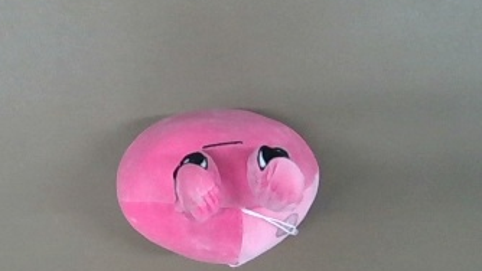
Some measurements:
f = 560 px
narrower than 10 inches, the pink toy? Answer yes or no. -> yes
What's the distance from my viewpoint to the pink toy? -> 16.8 inches
